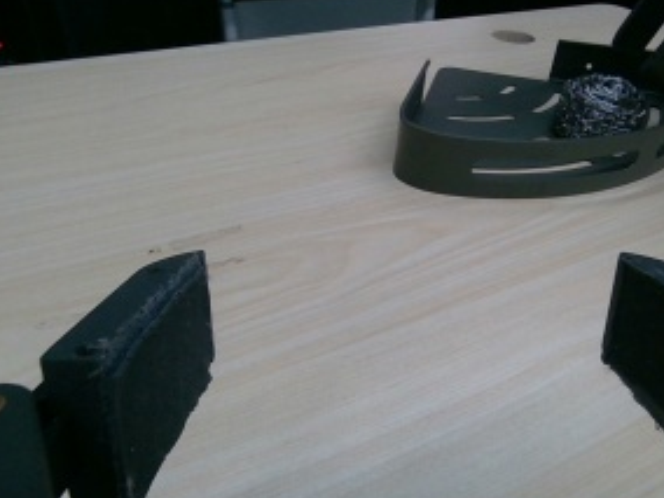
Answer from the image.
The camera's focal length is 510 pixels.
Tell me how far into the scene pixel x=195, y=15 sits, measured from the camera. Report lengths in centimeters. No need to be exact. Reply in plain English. From the viewpoint of this photo, pixel x=195, y=15 is 143 cm away.
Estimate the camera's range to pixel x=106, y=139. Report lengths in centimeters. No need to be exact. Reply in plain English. From where the picture was taken, pixel x=106, y=139 is about 37 cm away.
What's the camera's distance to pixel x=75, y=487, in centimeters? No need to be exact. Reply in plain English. Looking through the camera, pixel x=75, y=487 is about 7 cm away.
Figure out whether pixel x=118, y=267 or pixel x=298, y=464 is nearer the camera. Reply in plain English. Looking at pixel x=298, y=464 and pixel x=118, y=267, what sits nearer the lens is pixel x=298, y=464.
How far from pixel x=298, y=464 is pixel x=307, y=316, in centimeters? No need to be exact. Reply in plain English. The distance of pixel x=307, y=316 from pixel x=298, y=464 is about 7 cm.
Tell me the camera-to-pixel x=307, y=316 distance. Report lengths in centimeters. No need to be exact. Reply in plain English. Relative to the camera, pixel x=307, y=316 sits at a depth of 24 cm.
